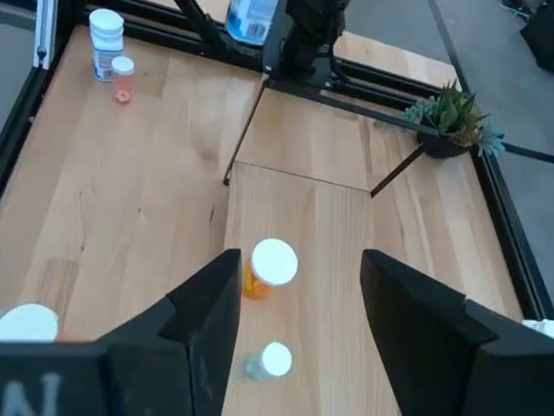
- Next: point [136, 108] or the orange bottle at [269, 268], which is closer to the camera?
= orange bottle at [269, 268]
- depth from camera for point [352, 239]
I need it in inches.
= 18.9
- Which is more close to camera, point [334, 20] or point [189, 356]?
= point [189, 356]
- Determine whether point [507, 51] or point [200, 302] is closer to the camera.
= point [200, 302]
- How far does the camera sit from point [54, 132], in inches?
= 18.1
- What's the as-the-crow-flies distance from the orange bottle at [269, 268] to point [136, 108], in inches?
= 12.7
